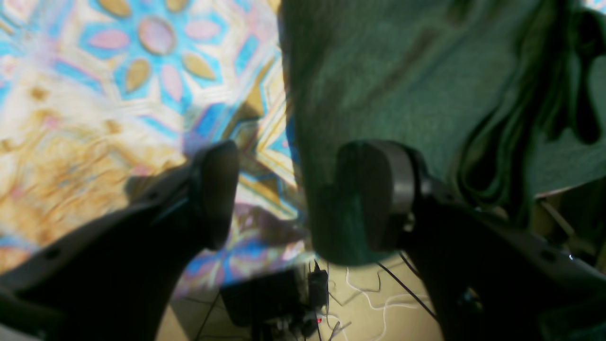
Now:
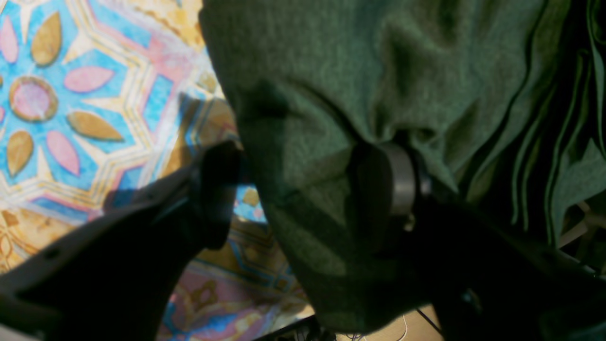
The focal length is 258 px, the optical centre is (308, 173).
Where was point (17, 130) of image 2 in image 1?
[140, 57]
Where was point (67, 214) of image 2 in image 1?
[163, 132]
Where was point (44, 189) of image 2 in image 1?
[151, 108]
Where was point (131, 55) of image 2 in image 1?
[235, 16]
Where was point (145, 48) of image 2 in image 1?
[245, 12]
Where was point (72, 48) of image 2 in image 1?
[196, 2]
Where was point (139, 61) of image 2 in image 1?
[240, 22]
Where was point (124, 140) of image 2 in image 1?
[216, 80]
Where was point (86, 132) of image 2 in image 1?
[192, 69]
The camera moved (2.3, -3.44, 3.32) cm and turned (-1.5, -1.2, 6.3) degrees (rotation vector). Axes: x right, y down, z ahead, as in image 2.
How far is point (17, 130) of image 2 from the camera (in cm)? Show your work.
Same point in image 1: (140, 57)
Lens distortion: too large to triangulate
Depth: about 9.3 cm
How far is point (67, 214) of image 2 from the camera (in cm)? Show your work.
Same point in image 1: (163, 132)
Lens distortion: small
Corrected for the turn = (163, 132) rotated by (1.5, 1.2, -6.3) degrees = (166, 141)
Parallax in x = 166 - 67 = 99 px
Pixels from centre = 166 - 308 = -142 px
Depth = (focal length * move right - pixels from centre * move ahead) / parallax = (258 * 2.3 - (-142) * 3.32) / 99 = (593.4 - (-471.44)) / 99 = 1064.84 / 99 = 10.8 cm
